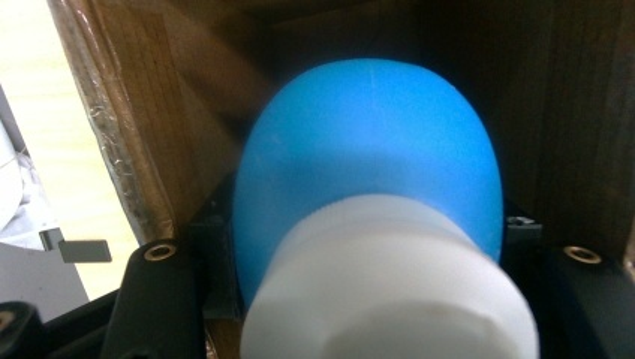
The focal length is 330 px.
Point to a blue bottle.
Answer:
[367, 150]

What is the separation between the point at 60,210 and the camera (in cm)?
27.8

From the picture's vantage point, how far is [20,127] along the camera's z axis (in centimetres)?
25.7

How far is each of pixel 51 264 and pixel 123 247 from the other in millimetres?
1147

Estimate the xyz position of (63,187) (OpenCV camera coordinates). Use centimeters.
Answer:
(-21.3, 0.6, 27.0)

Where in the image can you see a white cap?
[390,292]

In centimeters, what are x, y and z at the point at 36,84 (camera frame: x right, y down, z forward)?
(-21.3, -7.2, 24.4)

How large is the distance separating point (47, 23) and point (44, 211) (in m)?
1.044

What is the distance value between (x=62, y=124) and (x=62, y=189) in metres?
0.056

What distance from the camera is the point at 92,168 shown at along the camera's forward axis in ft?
0.855

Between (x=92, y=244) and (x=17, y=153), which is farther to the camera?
(x=17, y=153)

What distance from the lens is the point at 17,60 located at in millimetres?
240

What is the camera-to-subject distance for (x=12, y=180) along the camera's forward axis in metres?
0.968

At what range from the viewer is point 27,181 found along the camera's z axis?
0.980 metres

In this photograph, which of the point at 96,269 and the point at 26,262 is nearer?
the point at 96,269

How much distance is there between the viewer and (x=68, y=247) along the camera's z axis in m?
0.289

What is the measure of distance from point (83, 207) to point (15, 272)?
1266 millimetres

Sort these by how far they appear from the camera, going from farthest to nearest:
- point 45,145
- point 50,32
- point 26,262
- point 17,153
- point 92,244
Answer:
1. point 26,262
2. point 17,153
3. point 92,244
4. point 45,145
5. point 50,32

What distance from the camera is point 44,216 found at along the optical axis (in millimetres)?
1011
